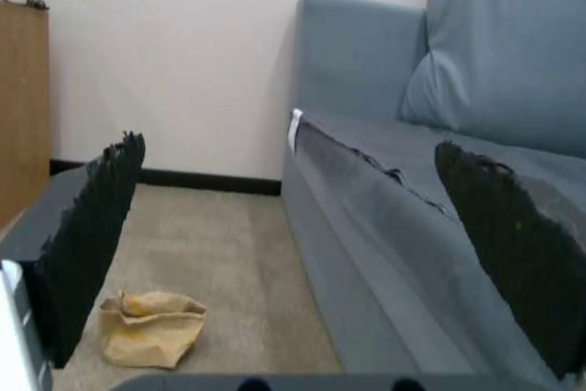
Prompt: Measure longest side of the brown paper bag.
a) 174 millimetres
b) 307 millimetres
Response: a) 174 millimetres

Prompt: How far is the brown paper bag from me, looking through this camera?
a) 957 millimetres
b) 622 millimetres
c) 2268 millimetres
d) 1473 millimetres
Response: b) 622 millimetres

